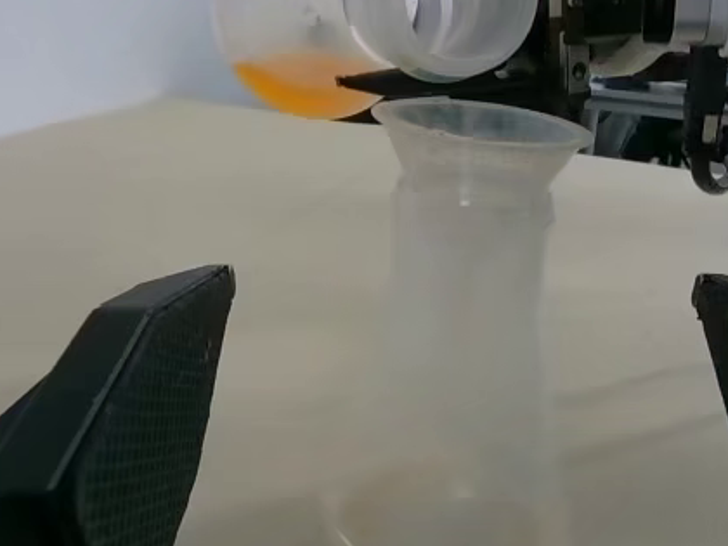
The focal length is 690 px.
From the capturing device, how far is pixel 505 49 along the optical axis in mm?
196

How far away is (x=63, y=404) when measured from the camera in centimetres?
6.5

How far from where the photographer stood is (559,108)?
0.212 m

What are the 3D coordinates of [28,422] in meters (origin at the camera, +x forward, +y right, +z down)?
(0.064, -0.030, 0.013)

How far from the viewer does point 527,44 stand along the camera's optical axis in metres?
0.207

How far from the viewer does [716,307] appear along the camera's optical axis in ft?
0.303

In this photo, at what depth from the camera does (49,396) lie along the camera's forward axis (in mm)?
67

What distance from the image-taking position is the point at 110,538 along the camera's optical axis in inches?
2.59

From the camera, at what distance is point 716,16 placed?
199mm

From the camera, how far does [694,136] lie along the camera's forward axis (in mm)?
224
